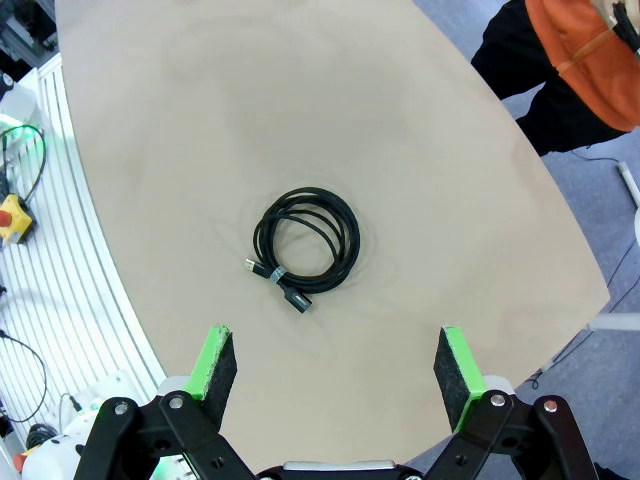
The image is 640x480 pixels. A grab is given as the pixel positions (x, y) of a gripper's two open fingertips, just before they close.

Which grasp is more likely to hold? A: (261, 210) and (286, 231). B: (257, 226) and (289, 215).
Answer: A

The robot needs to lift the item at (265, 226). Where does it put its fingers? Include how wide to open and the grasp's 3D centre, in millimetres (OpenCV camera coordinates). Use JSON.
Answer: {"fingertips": [[310, 243], [362, 221]], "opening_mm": 68, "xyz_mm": [18, -18, 444]}

